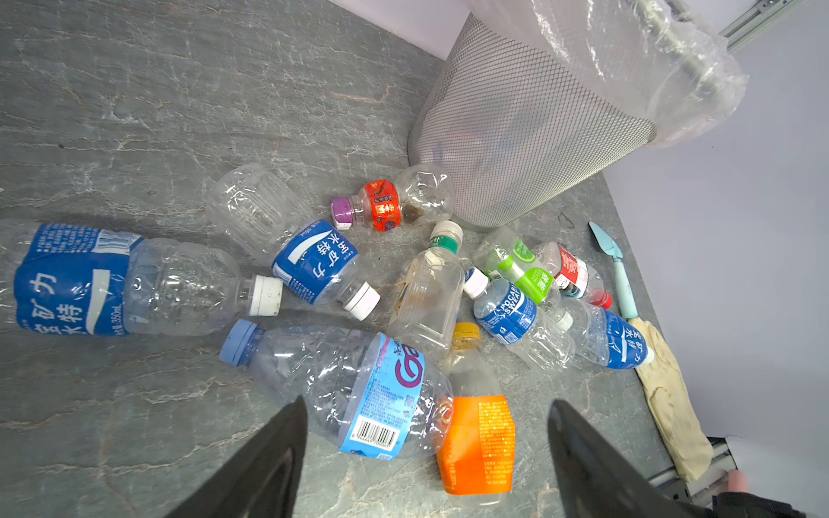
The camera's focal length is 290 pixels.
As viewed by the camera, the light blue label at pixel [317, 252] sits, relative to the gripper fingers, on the left.
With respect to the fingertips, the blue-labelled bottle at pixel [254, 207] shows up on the left side of the frame.
